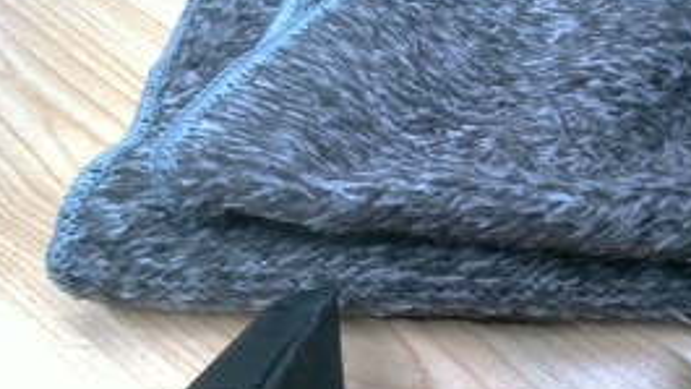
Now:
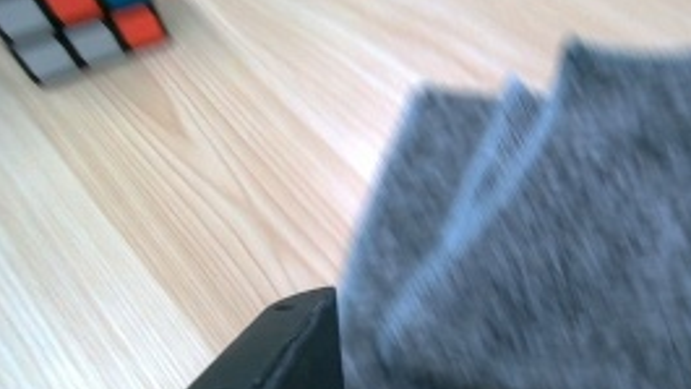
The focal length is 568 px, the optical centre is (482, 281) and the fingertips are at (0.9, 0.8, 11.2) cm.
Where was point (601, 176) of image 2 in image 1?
out of view
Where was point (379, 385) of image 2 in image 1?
[163, 241]
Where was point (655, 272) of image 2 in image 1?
[540, 60]
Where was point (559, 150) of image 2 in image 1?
out of view
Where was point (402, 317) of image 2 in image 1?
[180, 139]
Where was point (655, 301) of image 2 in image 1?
[543, 90]
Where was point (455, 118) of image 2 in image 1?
out of view
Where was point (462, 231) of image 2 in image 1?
[278, 43]
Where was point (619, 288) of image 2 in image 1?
[492, 81]
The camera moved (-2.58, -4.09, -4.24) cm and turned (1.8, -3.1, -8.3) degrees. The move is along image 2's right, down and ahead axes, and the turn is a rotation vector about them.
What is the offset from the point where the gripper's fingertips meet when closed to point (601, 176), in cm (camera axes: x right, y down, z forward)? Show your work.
Match in image 1: out of view, so can't triangulate
Depth ≈ 18.6 cm
Right of the camera = (x - centre x) · depth / focal length = (601 - 482) · 18.6 / 568 = 3.9 cm
Down from the camera = (y - centre y) · depth / focal length = (176 - 281) · 18.6 / 568 = -3.4 cm
Offset = (right, down, depth) - fingertips = (3.9, -3.4, 18.6) - (0.9, 0.8, 11.2) = (3.0, -4.2, 7.4) cm
Would closing now pinch that exact spot? no
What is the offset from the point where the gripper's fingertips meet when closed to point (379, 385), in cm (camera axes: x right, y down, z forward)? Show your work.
Match in image 1: (163, 241)
Lens distortion: small
Without the rotation = (163, 241) rotated by (-1.8, 3.1, 8.3) degrees = (210, 218)
Parallax in x = 210 - 379 = -169 px
Pixels from centre = 210 - 482 = -272 px
Depth = (focal length · move right - pixels from centre · move ahead) / parallax = (568 · (-2.58) - (-272) · (-4.24)) / (-169) = (-1465.44 - 1153.28) / (-169) = -2618.72 / (-169) = 15.5 cm
Right of the camera = (x - centre x) · depth / focal length = (379 - 482) · 15.5 / 568 = -2.8 cm
Down from the camera = (y - centre y) · depth / focal length = (385 - 281) · 15.5 / 568 = 2.8 cm
Offset = (right, down, depth) - fingertips = (-2.8, 2.8, 15.5) - (0.9, 0.8, 11.2) = (-3.7, 2.0, 4.3) cm
Would closing now pinch that exact spot? no
